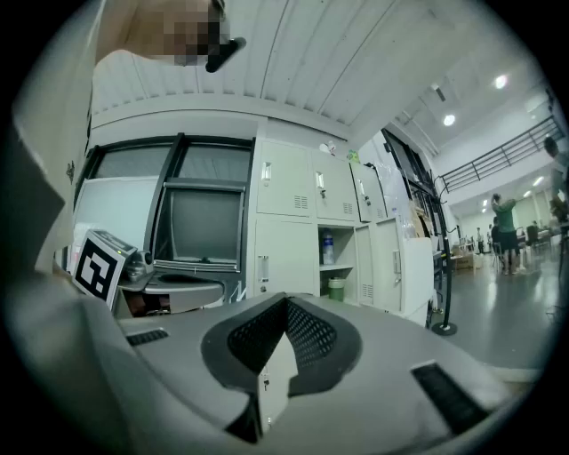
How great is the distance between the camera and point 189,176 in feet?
4.202

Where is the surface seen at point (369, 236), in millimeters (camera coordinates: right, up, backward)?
(425, -53, -611)

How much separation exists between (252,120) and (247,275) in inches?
59.76

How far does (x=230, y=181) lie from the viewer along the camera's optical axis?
127.0cm

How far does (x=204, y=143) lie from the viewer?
137.5 centimetres

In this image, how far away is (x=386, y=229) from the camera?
1.729ft

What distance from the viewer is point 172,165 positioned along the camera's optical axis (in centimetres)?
114.0

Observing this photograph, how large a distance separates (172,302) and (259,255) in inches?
16.10

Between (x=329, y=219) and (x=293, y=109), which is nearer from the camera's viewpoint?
(x=329, y=219)

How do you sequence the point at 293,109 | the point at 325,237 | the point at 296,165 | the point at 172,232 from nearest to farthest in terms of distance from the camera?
the point at 296,165, the point at 325,237, the point at 172,232, the point at 293,109

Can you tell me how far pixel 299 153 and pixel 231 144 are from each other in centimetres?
122.8

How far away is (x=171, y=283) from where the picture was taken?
13.1 centimetres

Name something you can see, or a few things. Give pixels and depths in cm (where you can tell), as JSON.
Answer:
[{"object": "green tub", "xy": [336, 289], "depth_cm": 62.4}, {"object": "clear plastic bottle", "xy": [329, 248]}]

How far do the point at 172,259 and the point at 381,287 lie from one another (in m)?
1.690

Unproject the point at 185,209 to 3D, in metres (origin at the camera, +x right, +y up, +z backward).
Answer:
(-1.018, 0.175, -1.180)

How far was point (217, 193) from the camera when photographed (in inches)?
50.55

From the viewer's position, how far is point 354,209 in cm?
72.6

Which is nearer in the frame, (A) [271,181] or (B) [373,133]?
(A) [271,181]
